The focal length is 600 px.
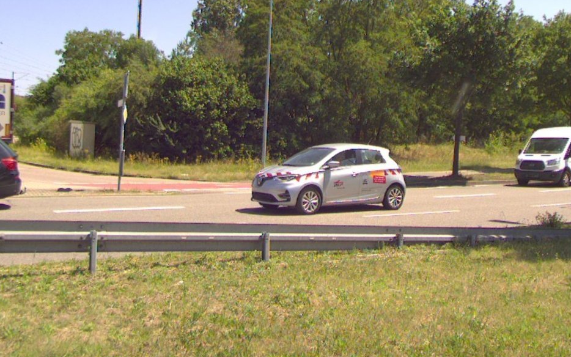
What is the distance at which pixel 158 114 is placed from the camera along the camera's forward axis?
101 feet

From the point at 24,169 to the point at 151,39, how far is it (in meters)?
32.6

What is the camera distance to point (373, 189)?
48.1ft

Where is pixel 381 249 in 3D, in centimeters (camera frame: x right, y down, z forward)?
(122, 86, 780)

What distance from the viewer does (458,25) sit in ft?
82.2

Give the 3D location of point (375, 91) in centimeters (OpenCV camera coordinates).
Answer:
(549, -517, 3707)

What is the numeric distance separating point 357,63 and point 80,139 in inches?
644

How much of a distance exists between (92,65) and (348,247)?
134 ft

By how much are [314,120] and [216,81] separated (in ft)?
21.1

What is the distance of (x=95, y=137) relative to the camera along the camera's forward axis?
39.5m

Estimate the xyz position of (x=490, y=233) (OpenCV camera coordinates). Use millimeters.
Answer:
(2972, 759, 8984)

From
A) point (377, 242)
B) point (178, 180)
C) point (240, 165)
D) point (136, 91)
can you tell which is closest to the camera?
point (377, 242)

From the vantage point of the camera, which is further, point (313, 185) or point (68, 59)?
point (68, 59)

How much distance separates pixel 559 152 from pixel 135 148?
20117 millimetres

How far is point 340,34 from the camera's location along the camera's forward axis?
1436 inches

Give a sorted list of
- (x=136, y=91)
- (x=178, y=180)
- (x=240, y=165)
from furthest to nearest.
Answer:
(x=136, y=91) > (x=240, y=165) > (x=178, y=180)

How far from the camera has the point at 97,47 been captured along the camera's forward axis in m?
53.0

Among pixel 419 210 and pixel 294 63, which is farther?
pixel 294 63

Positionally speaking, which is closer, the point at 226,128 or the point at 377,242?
the point at 377,242

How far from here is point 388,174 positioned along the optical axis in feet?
48.8

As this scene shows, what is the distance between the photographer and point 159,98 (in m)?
31.0

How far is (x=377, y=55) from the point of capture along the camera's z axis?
33743 millimetres

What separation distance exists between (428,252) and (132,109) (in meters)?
25.6
